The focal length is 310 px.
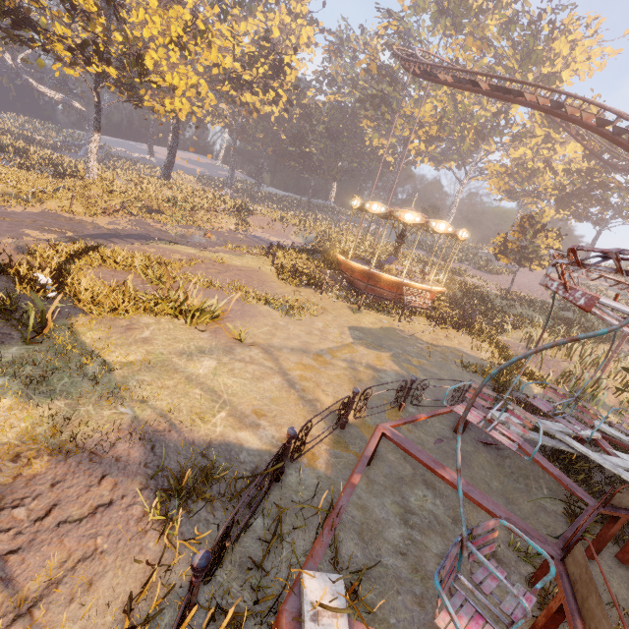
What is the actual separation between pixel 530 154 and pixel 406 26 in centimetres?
2683

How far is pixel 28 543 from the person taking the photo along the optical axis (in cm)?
309

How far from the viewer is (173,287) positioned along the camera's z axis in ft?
35.3

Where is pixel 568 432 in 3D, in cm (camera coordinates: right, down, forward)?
(574, 267, 710)

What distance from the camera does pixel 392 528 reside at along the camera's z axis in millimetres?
4582

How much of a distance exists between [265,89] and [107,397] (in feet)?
134

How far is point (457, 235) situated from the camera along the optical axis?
18328 millimetres

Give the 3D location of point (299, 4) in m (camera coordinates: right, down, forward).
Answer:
(-2.47, -50.31, 51.03)

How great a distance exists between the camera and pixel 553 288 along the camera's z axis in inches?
119

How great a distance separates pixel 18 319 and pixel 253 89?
39436mm

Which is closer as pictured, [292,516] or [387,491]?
[292,516]

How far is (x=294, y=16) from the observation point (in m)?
55.0

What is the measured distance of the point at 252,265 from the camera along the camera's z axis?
1703 centimetres

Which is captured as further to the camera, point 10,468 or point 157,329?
point 157,329

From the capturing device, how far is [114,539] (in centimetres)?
329

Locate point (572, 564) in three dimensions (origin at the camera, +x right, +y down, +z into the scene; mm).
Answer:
(2942, 2852, 3586)

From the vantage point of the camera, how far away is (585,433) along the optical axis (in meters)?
7.21

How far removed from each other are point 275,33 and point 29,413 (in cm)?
4251

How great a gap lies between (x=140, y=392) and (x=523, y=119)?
66.4 metres

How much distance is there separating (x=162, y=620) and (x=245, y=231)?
1285 inches

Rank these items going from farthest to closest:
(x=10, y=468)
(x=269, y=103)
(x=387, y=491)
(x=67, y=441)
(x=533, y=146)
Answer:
(x=533, y=146)
(x=269, y=103)
(x=387, y=491)
(x=67, y=441)
(x=10, y=468)

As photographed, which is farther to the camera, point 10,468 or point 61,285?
point 61,285

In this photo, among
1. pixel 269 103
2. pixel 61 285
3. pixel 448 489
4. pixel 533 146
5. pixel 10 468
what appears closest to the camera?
pixel 10 468
